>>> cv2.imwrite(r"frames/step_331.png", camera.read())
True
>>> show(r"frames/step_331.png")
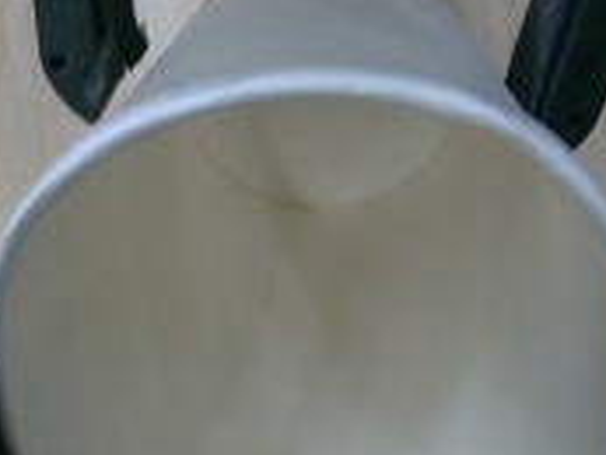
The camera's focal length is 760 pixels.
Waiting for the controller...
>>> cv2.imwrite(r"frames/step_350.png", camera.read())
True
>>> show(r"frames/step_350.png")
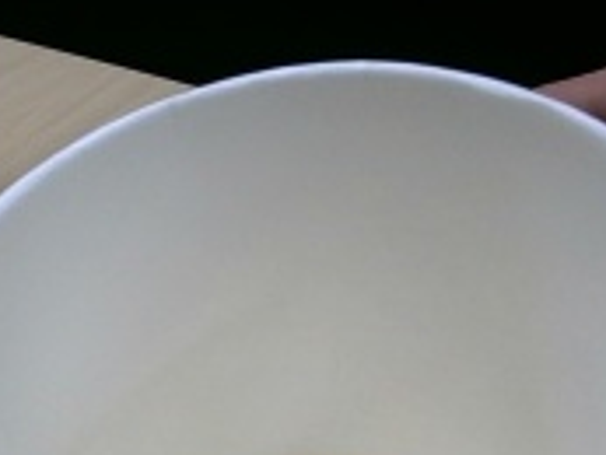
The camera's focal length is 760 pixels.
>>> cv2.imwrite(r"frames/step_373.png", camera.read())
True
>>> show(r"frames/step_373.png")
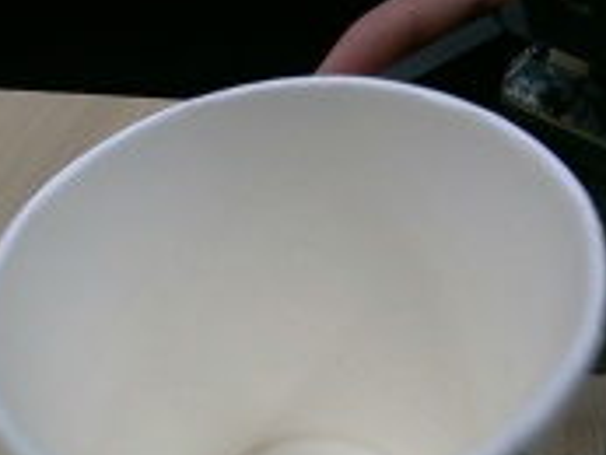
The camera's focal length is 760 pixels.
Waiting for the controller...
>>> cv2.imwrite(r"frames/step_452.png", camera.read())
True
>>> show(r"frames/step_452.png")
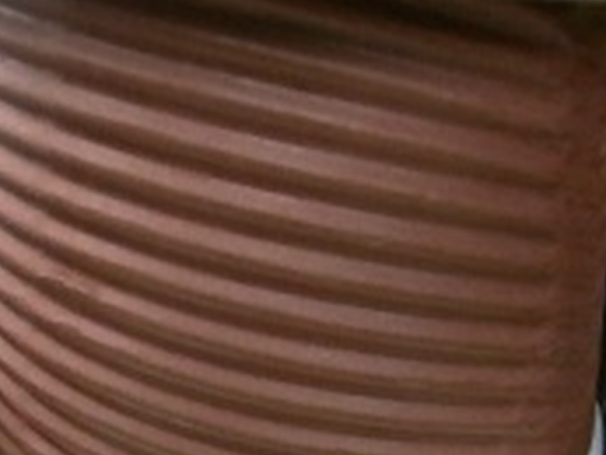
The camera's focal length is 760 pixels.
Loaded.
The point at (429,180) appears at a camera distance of 5.6 centimeters.
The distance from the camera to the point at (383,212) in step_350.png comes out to 9.5 centimeters.
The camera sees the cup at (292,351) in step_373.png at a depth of 12.7 centimeters.
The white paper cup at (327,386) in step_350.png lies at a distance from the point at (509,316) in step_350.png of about 3.2 centimeters.
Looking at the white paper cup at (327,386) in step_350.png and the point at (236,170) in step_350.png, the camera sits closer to the point at (236,170) in step_350.png.
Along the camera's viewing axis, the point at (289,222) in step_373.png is 10.7 centimeters out.
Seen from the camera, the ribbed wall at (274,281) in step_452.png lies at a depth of 5.5 centimeters.
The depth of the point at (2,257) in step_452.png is 6.1 centimeters.
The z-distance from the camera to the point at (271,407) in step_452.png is 5.7 centimeters.
